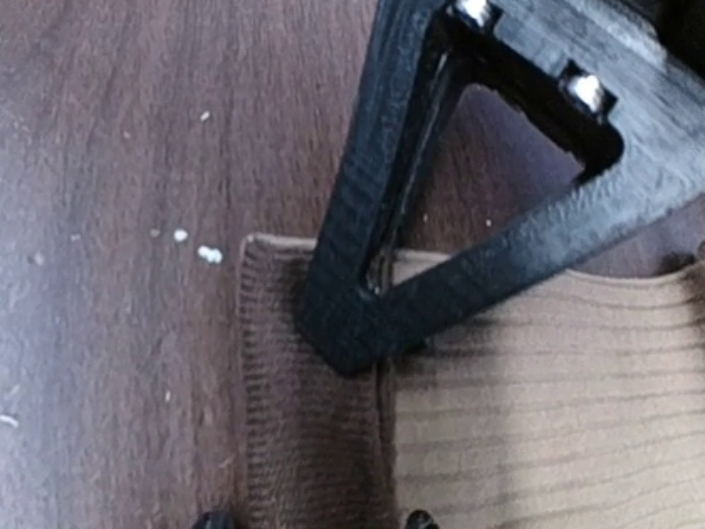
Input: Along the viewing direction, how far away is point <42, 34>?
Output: About 0.11 metres.
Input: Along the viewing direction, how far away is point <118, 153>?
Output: About 0.11 metres.
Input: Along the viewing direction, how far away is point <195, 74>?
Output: About 0.12 metres.
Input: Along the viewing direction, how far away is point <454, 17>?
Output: About 0.08 metres.
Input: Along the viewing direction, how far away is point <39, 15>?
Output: About 0.11 metres.
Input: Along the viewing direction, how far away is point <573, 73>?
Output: About 0.07 metres.
